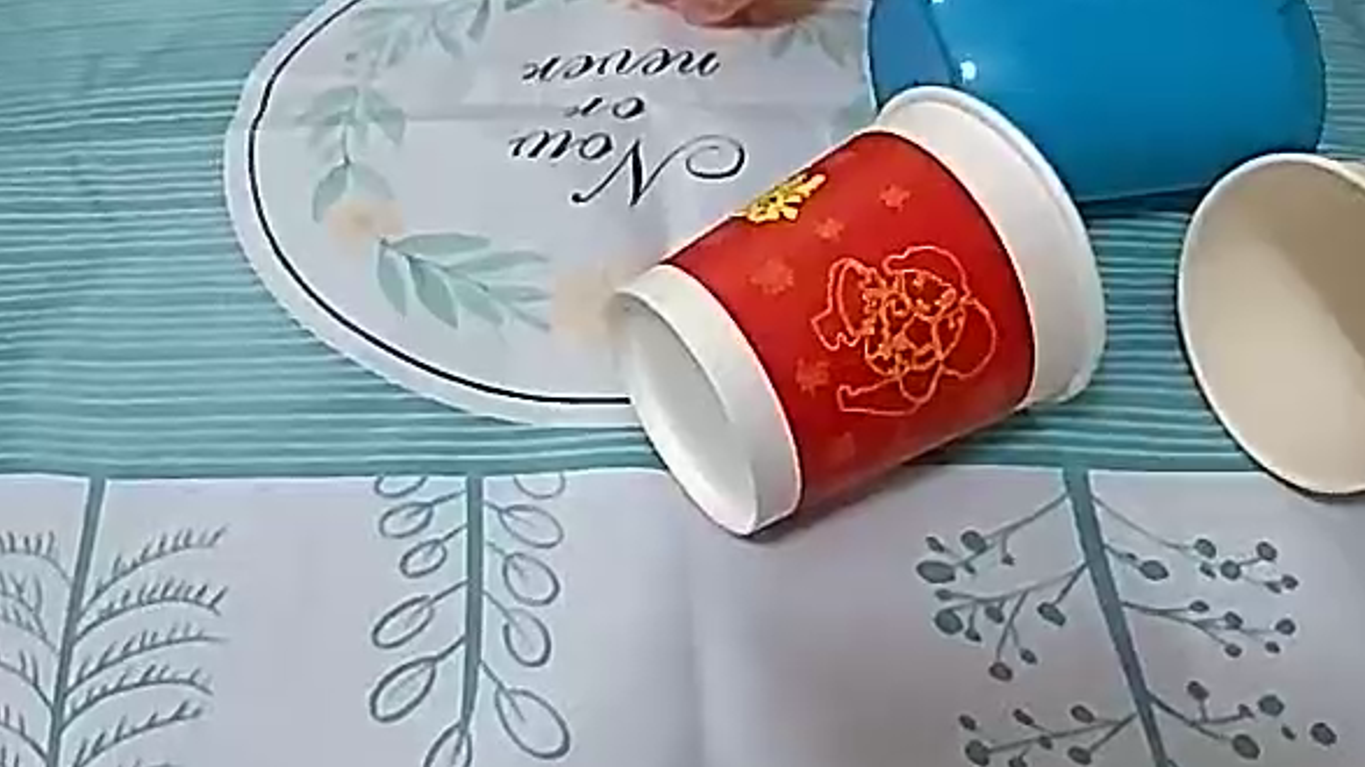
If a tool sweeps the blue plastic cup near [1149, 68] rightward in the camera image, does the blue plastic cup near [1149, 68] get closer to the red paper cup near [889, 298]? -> no
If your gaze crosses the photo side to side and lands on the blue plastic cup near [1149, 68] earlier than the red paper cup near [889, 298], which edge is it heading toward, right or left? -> left
